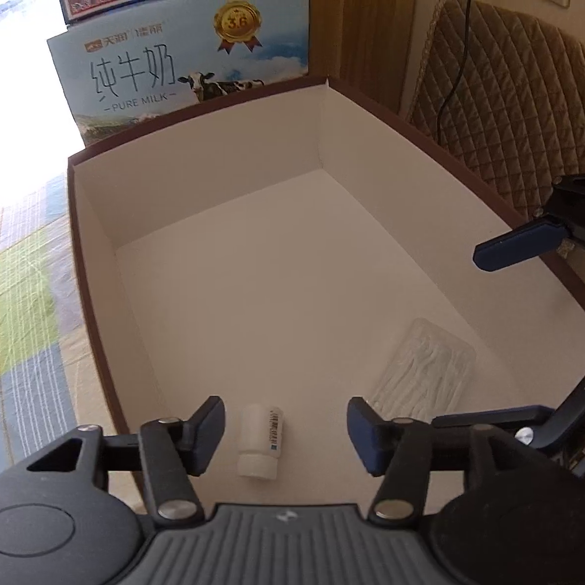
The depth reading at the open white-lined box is 35.0 cm.
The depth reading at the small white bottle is 21.4 cm.
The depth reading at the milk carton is 30.6 cm.
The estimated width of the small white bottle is 2.6 cm.
